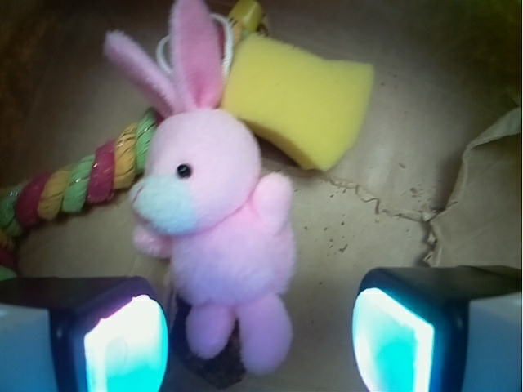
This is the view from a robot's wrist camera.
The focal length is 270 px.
Operator: Estimate the camera's range to the pink plush bunny.
Options: 15 cm | 8 cm
Robot: 8 cm
Operator: the yellow sponge block, width
Options: 3 cm | 2 cm
Robot: 3 cm
Operator: What distance separates the yellow sponge block from the camera?
Options: 5 cm | 9 cm
Robot: 9 cm
